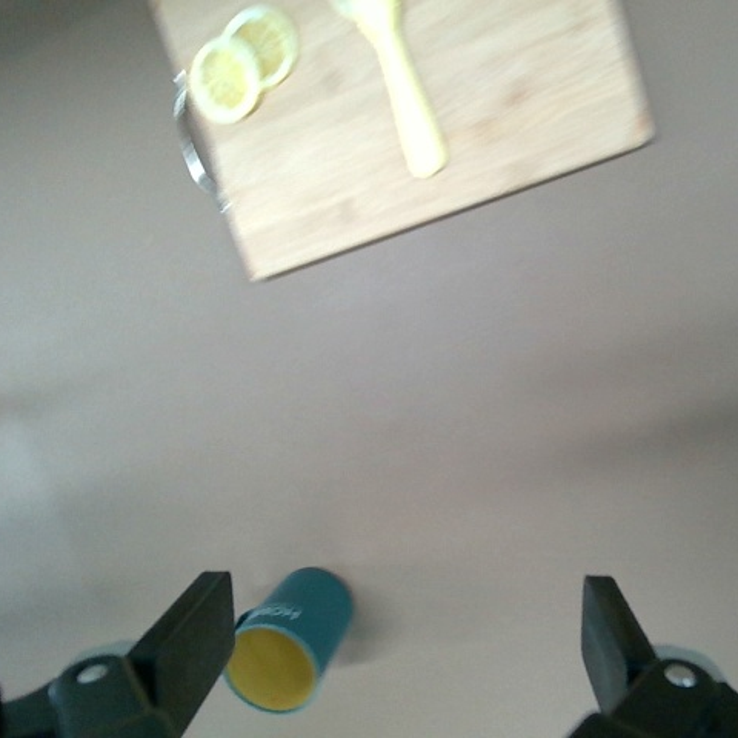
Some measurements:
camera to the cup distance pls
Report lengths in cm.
The depth is 50 cm.

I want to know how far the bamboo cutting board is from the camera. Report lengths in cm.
About 44 cm.

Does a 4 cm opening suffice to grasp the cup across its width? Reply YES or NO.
NO

